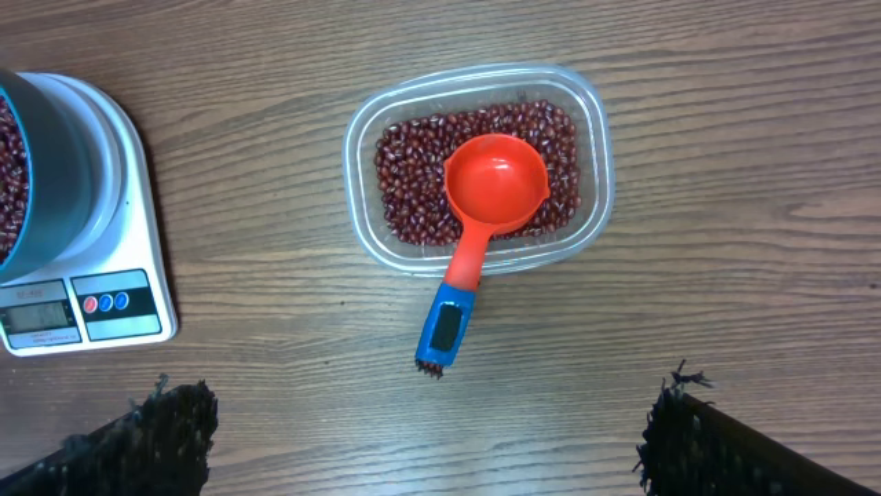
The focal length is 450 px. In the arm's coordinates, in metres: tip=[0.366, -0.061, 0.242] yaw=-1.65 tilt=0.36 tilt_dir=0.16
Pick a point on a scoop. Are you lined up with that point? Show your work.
Scoop: pixel (493, 167)
Going straight down, the gripper lands at: (464, 283)
Error right in the picture ≈ 0.017 m
Error up in the picture ≈ 0.071 m
Picture right, in the arm's axes = (cos(yaw), sin(yaw)) = (cos(-1.65), sin(-1.65)) = (-0.079, -0.997)
Picture up, in the arm's axes = (-sin(yaw), cos(yaw)) = (0.997, -0.079)
Move = error right × picture right + error up × picture up = 0.017 × (-0.079, -0.997) + 0.071 × (0.997, -0.079) = (0.069, -0.023) m
New position = tip + move = (0.366, -0.061) + (0.069, -0.023) = (0.435, -0.084) m
Distance to move = √(0.069² + (-0.023)²) = 0.073 m
Lined up (within 0.02 m)? 0.073 ≥ 0.02, so no
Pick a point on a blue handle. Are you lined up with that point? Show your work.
Blue handle: pixel (445, 325)
Going straight down, the gripper lands at: (464, 283)
Error right in the picture ≈ -0.010 m
Error up in the picture ≈ -0.023 m
Picture right, in the arm's axes = (cos(yaw), sin(yaw)) = (cos(-1.65), sin(-1.65)) = (-0.079, -0.997)
Picture up, in the arm's axes = (-sin(yaw), cos(yaw)) = (0.997, -0.079)
Move = error right × picture right + error up × picture up = -0.010 × (-0.079, -0.997) + (-0.023) × (0.997, -0.079) = (-0.022, 0.012) m
New position = tip + move = (0.366, -0.061) + (-0.022, 0.012) = (0.344, -0.049) m
Distance to move = √((-0.022)² + 0.012²) = 0.025 m
Lined up (within 0.02 m)? 0.025 ≥ 0.02, so no
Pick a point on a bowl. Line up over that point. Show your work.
Bowl: pixel (465, 88)
Going straight down, the gripper lands at: (464, 283)
Error right in the picture ≈ 0.000 m
Error up in the picture ≈ 0.115 m
Picture right, in the arm's axes = (cos(yaw), sin(yaw)) = (cos(-1.65), sin(-1.65)) = (-0.079, -0.997)
Picture up, in the arm's axes = (-sin(yaw), cos(yaw)) = (0.997, -0.079)
Move = error right × picture right + error up × picture up = 0.000 × (-0.079, -0.997) + 0.115 × (0.997, -0.079) = (0.115, -0.009) m
New position = tip + move = (0.366, -0.061) + (0.115, -0.009) = (0.481, -0.070) m
Distance to move = √(0.115² + (-0.009)²) = 0.115 m
Lined up before moving (within 0.02 m)? 0.115 ≥ 0.02, so no
